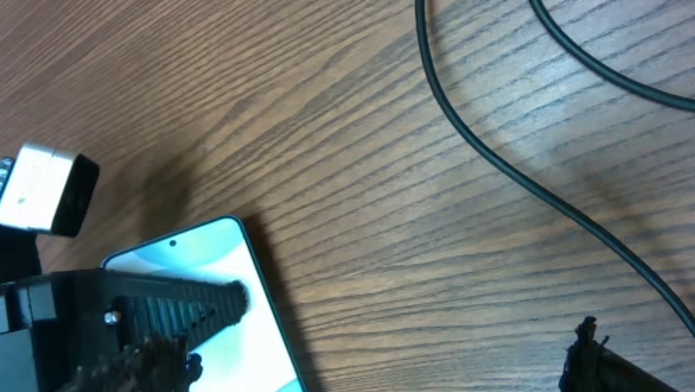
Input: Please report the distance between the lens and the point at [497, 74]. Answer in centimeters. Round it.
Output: 21 cm
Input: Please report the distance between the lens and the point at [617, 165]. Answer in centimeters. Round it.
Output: 19 cm
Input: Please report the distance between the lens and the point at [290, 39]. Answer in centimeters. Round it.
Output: 26 cm
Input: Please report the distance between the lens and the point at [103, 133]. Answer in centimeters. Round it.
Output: 34 cm
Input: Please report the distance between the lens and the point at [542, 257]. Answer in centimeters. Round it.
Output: 21 cm
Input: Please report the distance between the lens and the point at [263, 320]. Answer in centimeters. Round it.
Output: 26 cm
